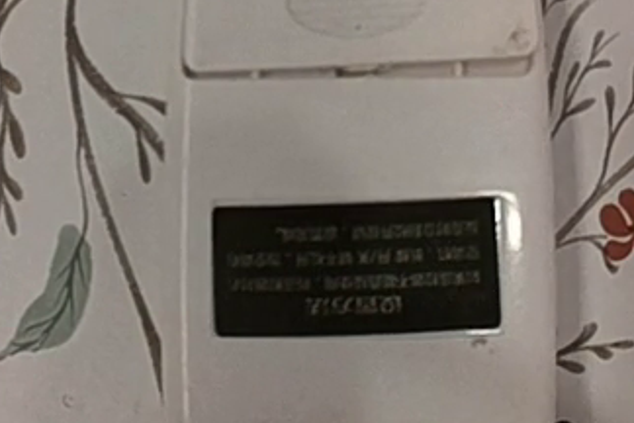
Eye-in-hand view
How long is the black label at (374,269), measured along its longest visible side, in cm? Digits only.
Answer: 4
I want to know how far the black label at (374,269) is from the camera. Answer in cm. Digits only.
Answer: 8
